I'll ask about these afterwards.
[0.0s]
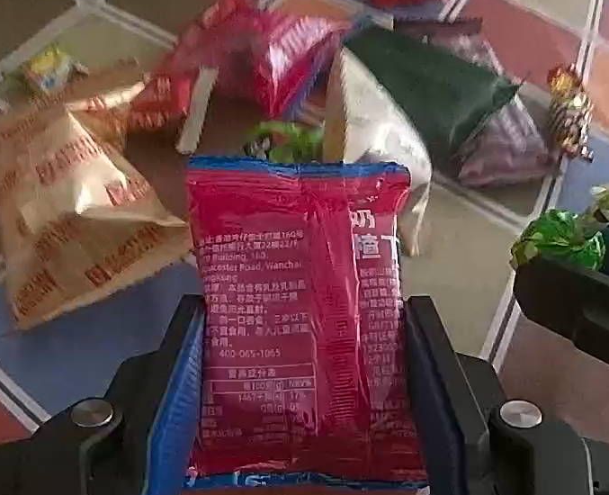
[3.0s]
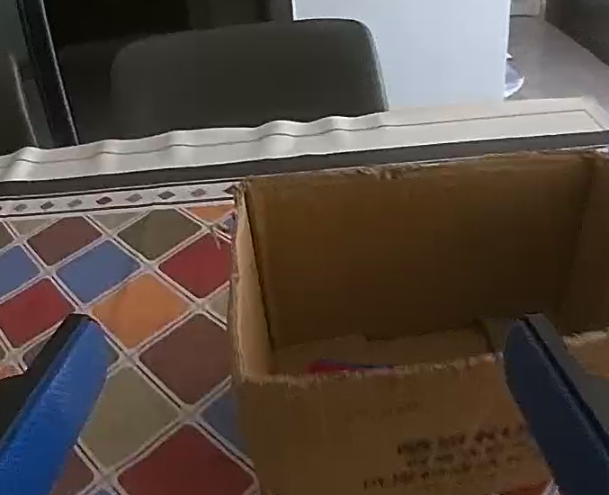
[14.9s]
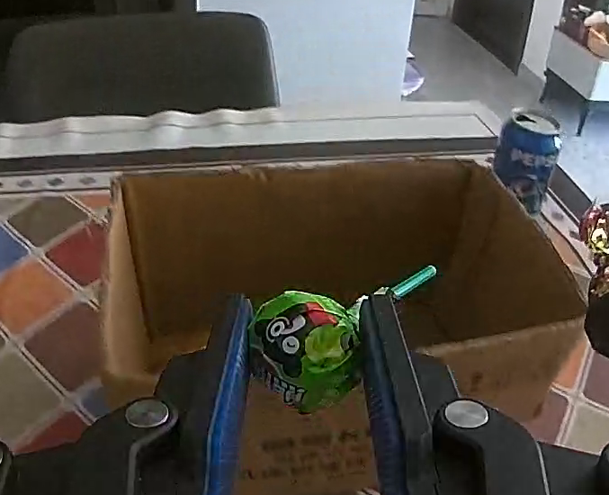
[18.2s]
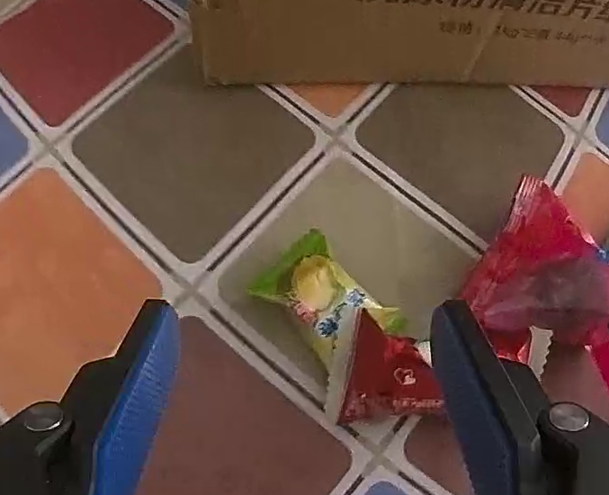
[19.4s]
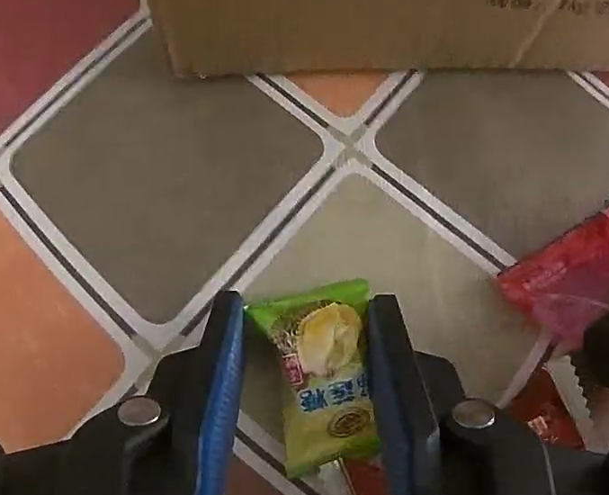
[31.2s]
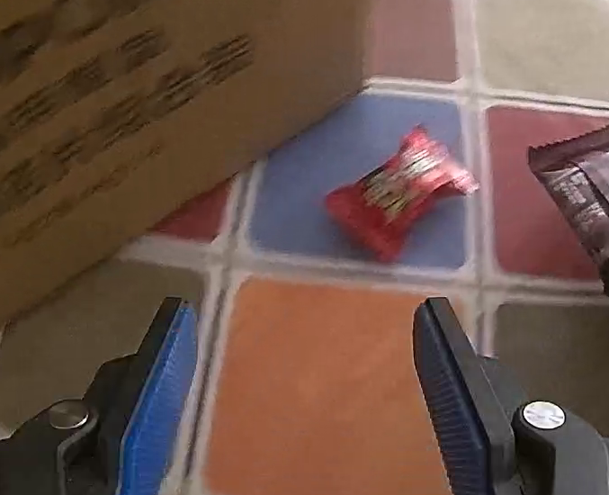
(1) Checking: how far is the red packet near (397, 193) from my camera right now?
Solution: Looking through the camera, the red packet near (397, 193) is about 15.9 cm away.
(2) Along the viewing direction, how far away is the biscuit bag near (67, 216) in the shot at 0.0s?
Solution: The biscuit bag near (67, 216) in the shot at 0.0s is at a depth of 14.4 cm.
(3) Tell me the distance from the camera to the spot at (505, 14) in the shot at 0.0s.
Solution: The estimated depth of the spot at (505, 14) in the shot at 0.0s from the camera is 26.4 cm.
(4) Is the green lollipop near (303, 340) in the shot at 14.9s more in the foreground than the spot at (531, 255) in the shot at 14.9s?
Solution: yes
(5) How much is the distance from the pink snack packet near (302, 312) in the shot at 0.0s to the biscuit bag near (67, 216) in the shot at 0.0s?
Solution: The pink snack packet near (302, 312) in the shot at 0.0s and the biscuit bag near (67, 216) in the shot at 0.0s are 7.4 cm apart.
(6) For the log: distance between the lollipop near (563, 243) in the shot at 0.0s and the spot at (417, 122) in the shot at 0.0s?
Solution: The Euclidean distance from the lollipop near (563, 243) in the shot at 0.0s to the spot at (417, 122) in the shot at 0.0s measures 7.8 cm.
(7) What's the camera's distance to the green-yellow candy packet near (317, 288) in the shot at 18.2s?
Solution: The camera depth at the green-yellow candy packet near (317, 288) in the shot at 18.2s is 15.9 cm.
